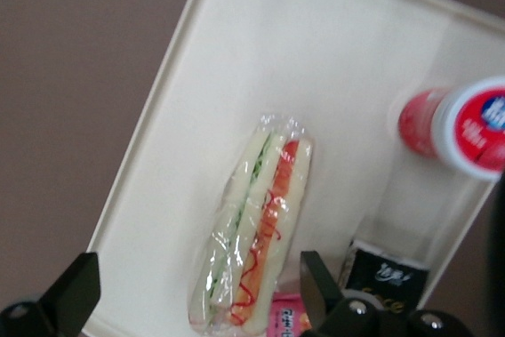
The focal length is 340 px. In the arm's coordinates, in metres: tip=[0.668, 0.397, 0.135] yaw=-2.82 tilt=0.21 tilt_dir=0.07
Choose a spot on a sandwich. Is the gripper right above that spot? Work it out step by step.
Sandwich: at (252, 230)
Going straight down, the gripper lands at: (235, 204)
Offset right in the picture ≈ 0.012 m
Offset up in the picture ≈ -0.015 m
Picture right, in the arm's axes = (cos(yaw), sin(yaw)) = (cos(-2.82), sin(-2.82)) = (-0.949, -0.316)
Picture up, in the arm's axes = (-sin(yaw), cos(yaw)) = (0.316, -0.949)
Move = offset right × picture right + offset up × picture up = 0.012 × (-0.949, -0.316) + (-0.015) × (0.316, -0.949) = (-0.016, 0.010) m
Goal = tip + move = (0.668, 0.397) + (-0.016, 0.010) = (0.652, 0.407) m
Distance to move = √((-0.016)² + 0.010²) = 0.019 m
Lined up (within 0.02 m)? 0.019 < 0.02, so yes
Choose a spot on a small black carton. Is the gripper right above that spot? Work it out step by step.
Small black carton: at (385, 277)
Going straight down, the gripper lands at: (235, 204)
Offset right in the picture ≈ 0.105 m
Offset up in the picture ≈ -0.059 m
Picture right, in the arm's axes = (cos(yaw), sin(yaw)) = (cos(-2.82), sin(-2.82)) = (-0.949, -0.316)
Picture up, in the arm's axes = (-sin(yaw), cos(yaw)) = (0.316, -0.949)
Move = offset right × picture right + offset up × picture up = 0.105 × (-0.949, -0.316) + (-0.059) × (0.316, -0.949) = (-0.118, 0.023) m
Goal = tip + move = (0.668, 0.397) + (-0.118, 0.023) = (0.550, 0.420) m
Distance to move = √((-0.118)² + 0.023²) = 0.120 m
Lined up (within 0.02 m)? 0.120 ≥ 0.02, so no
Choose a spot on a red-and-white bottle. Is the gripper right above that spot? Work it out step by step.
Red-and-white bottle: at (460, 124)
Going straight down, the gripper lands at: (235, 204)
Offset right in the picture ≈ 0.127 m
Offset up in the picture ≈ 0.056 m
Picture right, in the arm's axes = (cos(yaw), sin(yaw)) = (cos(-2.82), sin(-2.82)) = (-0.949, -0.316)
Picture up, in the arm's axes = (-sin(yaw), cos(yaw)) = (0.316, -0.949)
Move = offset right × picture right + offset up × picture up = 0.127 × (-0.949, -0.316) + 0.056 × (0.316, -0.949) = (-0.103, -0.093) m
Goal = tip + move = (0.668, 0.397) + (-0.103, -0.093) = (0.565, 0.304) m
Distance to move = √((-0.103)² + (-0.093)²) = 0.139 m
Lined up (within 0.02 m)? 0.139 ≥ 0.02, so no
